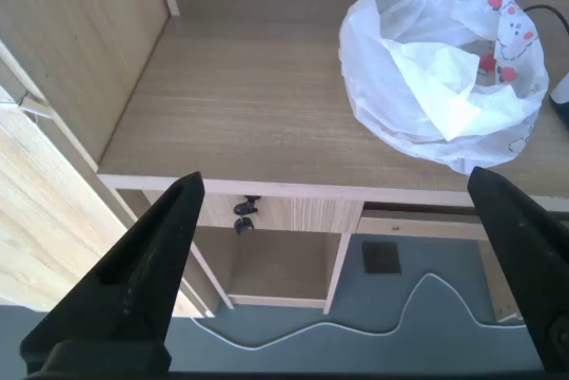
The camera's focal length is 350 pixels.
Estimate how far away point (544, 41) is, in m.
0.555
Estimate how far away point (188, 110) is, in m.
0.442
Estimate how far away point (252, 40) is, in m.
0.532
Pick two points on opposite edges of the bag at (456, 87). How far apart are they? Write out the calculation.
Physical size ≈ 25.1 cm
Edge pixels: (346, 87), (547, 87)
Size in pixels = 547 − 346 = 201 px
